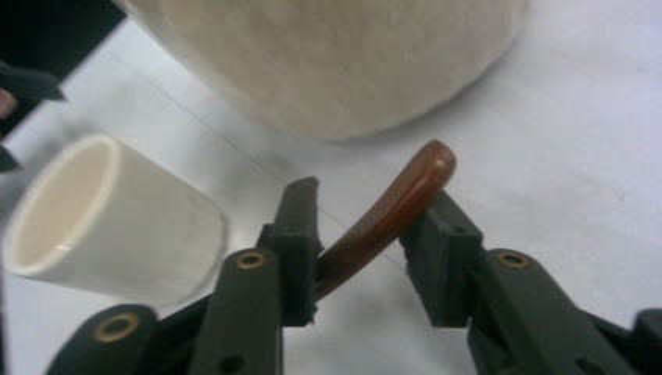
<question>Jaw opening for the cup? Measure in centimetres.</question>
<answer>around 6.0cm</answer>
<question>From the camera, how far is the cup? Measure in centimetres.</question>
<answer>around 12.5cm</answer>
